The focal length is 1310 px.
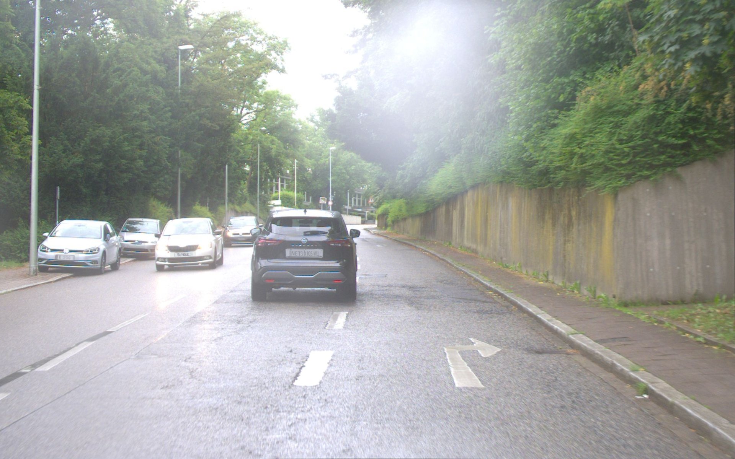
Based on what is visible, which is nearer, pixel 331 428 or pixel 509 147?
pixel 331 428

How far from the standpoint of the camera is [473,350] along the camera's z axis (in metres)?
14.8

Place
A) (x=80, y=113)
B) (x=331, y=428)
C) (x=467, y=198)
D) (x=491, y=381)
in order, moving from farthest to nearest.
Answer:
(x=467, y=198) → (x=80, y=113) → (x=491, y=381) → (x=331, y=428)

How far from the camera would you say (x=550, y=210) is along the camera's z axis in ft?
94.2

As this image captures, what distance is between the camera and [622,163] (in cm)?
1983

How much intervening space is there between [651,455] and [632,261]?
11.3 meters

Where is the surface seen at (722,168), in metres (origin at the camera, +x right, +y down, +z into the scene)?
(5.32, -0.83, 19.51)

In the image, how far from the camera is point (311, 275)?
2165cm

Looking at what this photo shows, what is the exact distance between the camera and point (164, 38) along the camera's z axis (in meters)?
74.5

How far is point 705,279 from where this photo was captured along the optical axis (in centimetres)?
1939

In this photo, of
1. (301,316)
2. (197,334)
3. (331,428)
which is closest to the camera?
(331,428)

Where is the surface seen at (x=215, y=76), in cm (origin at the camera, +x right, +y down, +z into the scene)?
(-871, -858, 7644)

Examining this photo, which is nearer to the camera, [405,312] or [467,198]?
[405,312]

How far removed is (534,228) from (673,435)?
22.8 m

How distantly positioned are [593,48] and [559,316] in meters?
6.40

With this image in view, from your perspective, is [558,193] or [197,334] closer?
[197,334]

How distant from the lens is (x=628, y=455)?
8.42 metres

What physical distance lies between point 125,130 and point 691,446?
41567 mm

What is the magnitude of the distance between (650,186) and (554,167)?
6132mm

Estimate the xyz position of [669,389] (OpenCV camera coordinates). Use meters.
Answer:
(2.51, 1.35, 10.82)

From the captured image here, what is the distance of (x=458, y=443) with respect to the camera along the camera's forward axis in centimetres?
872

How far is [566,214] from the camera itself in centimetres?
2619

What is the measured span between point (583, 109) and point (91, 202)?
1117 inches
